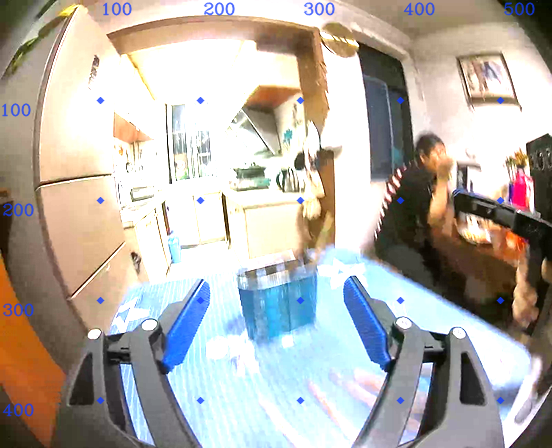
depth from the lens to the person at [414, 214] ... 97 cm
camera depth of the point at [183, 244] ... 277 cm
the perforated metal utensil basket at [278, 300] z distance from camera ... 33 cm
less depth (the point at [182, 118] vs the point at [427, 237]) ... The point at [427, 237]
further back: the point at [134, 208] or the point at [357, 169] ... The point at [134, 208]
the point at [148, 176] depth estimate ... 270 cm
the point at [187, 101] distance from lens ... 269 cm
